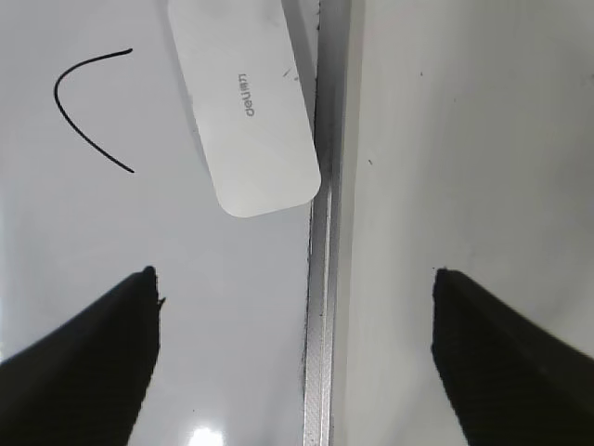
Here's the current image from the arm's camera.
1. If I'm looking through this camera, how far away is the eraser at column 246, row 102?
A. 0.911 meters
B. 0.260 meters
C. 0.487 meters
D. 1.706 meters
B
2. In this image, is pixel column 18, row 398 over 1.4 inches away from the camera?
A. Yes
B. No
A
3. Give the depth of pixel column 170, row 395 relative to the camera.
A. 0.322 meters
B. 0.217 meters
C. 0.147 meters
A
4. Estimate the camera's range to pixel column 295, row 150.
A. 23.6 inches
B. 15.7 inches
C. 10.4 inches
C
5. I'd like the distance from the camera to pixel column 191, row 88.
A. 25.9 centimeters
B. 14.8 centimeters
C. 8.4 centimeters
A
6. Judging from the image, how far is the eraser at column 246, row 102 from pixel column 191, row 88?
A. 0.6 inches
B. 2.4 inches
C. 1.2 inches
C
